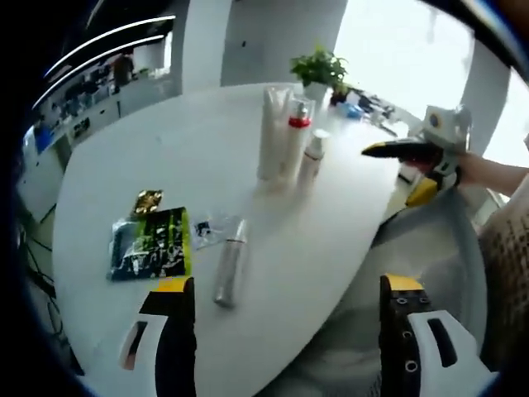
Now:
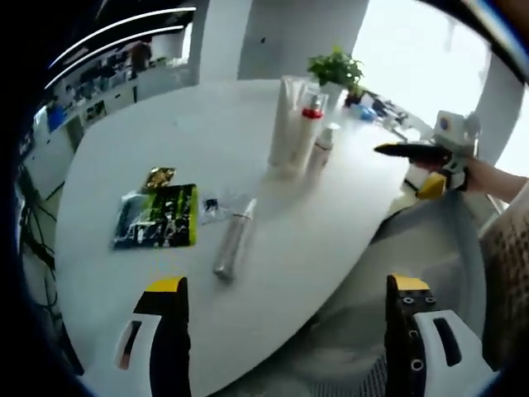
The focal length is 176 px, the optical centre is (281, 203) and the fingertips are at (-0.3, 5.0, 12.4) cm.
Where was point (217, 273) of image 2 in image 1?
[217, 302]
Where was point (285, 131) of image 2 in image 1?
[272, 141]
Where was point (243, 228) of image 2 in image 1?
[238, 253]
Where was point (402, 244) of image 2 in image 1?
[403, 246]
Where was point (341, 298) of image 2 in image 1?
[347, 302]
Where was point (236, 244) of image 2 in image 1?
[232, 271]
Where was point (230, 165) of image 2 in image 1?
[218, 181]
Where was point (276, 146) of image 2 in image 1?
[264, 159]
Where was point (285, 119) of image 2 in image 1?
[271, 129]
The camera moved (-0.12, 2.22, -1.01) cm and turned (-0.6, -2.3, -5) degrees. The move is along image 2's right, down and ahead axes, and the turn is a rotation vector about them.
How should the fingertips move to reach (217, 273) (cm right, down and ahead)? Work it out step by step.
Same point in image 1: (217, 302)
Lens distortion: too large to triangulate
Depth by eye ≈ 17.4 cm
Right of the camera ≈ -7.0 cm
Down from the camera ≈ 7.7 cm
From the fingertips = (right, down, depth) - fingertips = (-7.0, 7.7, 17.4) - (-0.3, 5.0, 12.4) = (-6.7, 2.7, 5.0) cm
If I closed now, would that point be between the fingertips? no
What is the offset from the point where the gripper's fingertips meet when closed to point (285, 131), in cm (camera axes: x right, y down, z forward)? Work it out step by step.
Same point in image 1: (272, 141)
Lens distortion: too large to triangulate
Depth by eye ≈ 25.7 cm
Right of the camera ≈ 0.7 cm
Down from the camera ≈ -11.2 cm
From the fingertips = (right, down, depth) - fingertips = (0.7, -11.2, 25.7) - (-0.3, 5.0, 12.4) = (1.0, -16.2, 13.3) cm
If I closed now, would that point be between the fingertips? no
